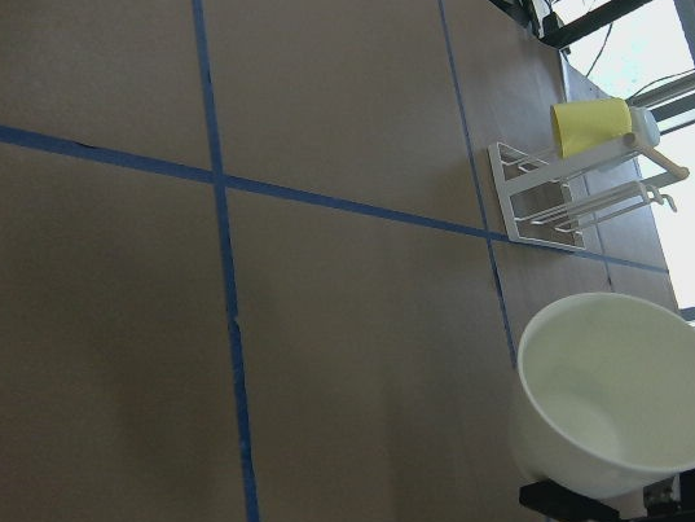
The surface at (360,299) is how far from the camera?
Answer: 51.9 cm
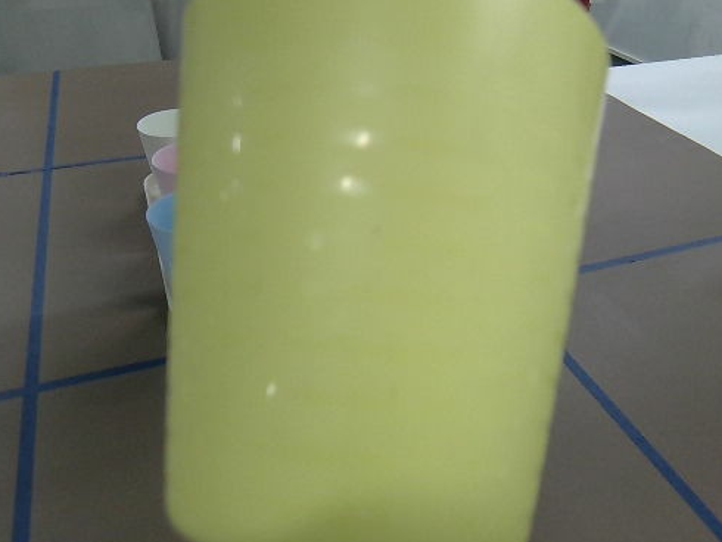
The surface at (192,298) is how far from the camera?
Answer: 13.5 cm
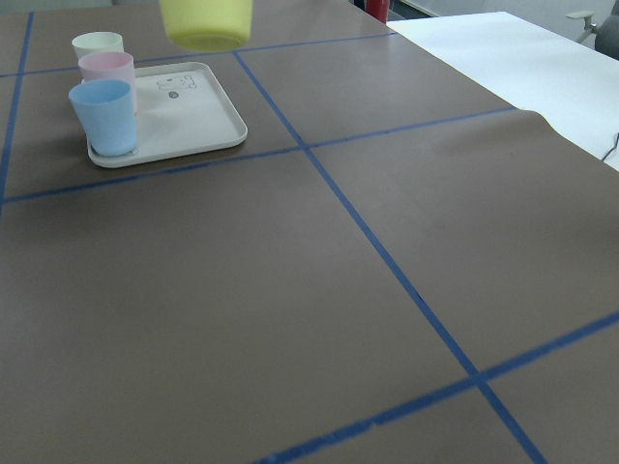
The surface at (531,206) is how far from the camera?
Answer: 56.9 cm
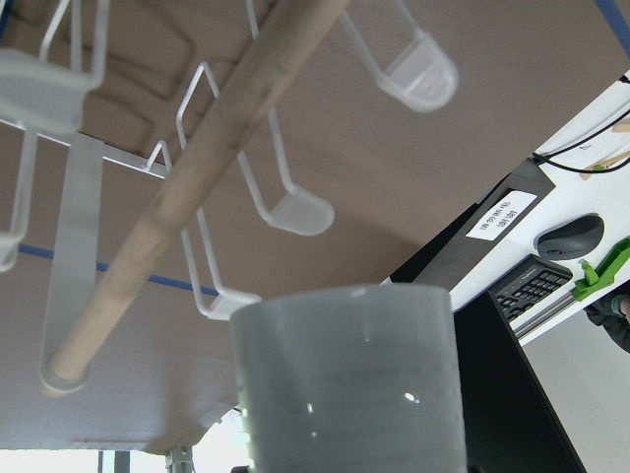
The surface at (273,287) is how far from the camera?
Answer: 48.0 cm
